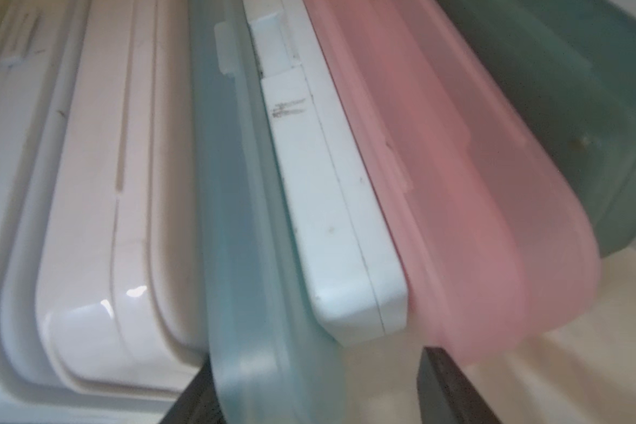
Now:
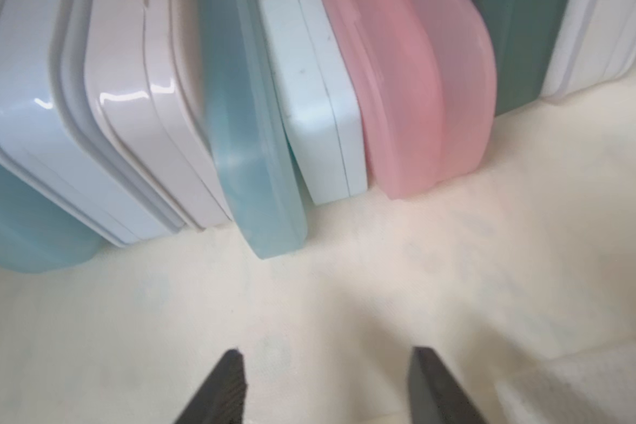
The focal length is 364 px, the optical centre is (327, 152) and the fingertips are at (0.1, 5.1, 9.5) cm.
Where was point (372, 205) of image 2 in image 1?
[406, 340]
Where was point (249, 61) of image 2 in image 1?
[259, 226]
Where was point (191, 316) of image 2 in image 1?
out of view
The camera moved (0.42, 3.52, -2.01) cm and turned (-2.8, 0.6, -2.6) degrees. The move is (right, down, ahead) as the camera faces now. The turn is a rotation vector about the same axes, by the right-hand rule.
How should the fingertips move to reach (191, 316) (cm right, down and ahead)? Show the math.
In image 1: out of view, so can't triangulate
Depth by eye ~ 15.2 cm
Right of the camera ~ -5.7 cm
Down from the camera ~ 6.4 cm
From the fingertips = (right, down, depth) - fingertips = (-5.7, 6.4, 15.2) - (0.1, 5.1, 9.5) = (-5.8, 1.3, 5.7) cm
If I closed now, would that point be between the fingertips? no
